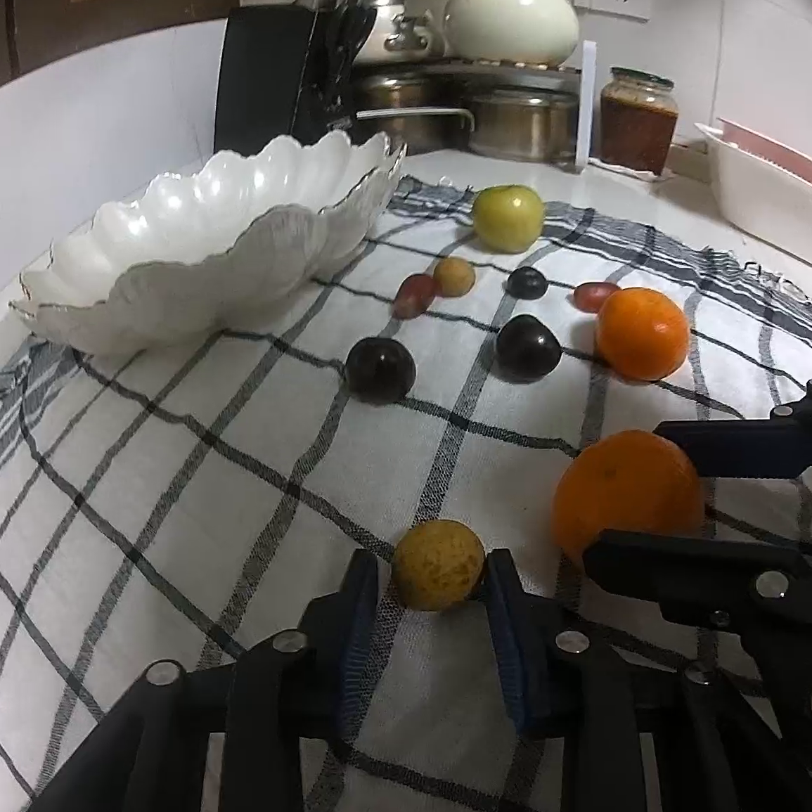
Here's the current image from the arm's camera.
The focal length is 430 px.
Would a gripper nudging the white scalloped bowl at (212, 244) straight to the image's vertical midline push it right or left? right
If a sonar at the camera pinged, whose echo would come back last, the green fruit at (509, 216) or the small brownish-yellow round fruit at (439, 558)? the green fruit
